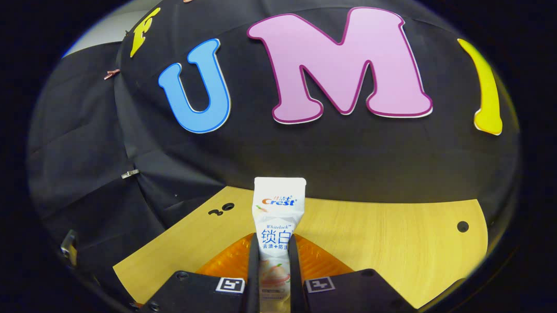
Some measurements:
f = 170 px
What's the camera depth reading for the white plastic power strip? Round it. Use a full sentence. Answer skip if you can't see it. skip
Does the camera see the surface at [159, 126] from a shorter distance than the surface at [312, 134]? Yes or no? no
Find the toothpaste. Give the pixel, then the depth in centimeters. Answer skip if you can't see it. [277, 230], 12 cm
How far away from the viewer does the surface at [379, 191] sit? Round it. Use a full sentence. The depth of the surface at [379, 191] is 43 cm.
